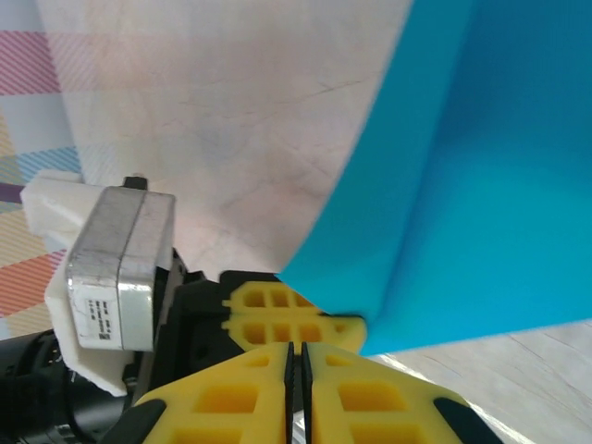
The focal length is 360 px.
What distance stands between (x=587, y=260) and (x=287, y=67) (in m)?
0.153

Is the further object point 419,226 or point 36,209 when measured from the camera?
point 419,226

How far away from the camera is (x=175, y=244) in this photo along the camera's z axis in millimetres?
372

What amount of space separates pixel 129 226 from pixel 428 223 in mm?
112

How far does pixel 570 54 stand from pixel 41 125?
0.682 m

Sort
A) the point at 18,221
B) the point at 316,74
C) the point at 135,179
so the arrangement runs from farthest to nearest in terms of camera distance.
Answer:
the point at 18,221, the point at 316,74, the point at 135,179

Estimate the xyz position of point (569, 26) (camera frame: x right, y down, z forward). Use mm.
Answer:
(79, -56, 102)

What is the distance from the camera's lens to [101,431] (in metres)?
0.157

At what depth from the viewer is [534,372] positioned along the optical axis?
13.9cm

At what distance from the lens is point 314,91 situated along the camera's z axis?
0.180 m

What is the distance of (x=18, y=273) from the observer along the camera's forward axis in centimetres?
60.1

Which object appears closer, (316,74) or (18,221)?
(316,74)

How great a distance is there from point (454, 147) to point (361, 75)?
0.174 feet

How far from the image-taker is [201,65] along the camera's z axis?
0.808ft

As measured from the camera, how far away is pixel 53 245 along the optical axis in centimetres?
62.7

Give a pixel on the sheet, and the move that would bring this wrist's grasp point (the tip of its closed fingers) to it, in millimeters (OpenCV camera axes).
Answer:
(481, 185), offset (67, -49, 37)

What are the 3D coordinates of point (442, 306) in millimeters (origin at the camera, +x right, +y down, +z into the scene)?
(64, 35, 153)

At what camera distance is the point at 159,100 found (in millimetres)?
306
